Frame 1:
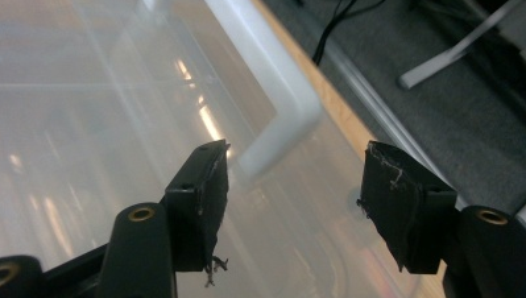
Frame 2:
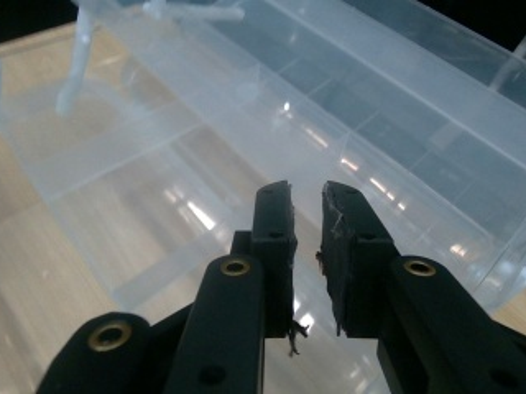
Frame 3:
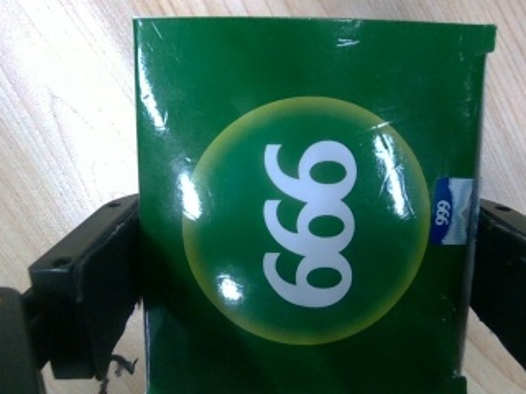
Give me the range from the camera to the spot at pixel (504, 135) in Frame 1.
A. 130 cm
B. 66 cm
A
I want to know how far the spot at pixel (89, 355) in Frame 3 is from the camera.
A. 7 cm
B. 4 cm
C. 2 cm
A
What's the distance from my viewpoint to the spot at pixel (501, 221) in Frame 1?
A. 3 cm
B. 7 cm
B
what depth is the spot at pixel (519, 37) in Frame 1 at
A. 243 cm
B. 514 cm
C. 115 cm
C
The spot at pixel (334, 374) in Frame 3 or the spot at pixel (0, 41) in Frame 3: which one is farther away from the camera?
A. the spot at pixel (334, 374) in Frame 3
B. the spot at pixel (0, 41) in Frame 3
B
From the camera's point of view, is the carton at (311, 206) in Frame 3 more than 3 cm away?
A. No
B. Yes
B
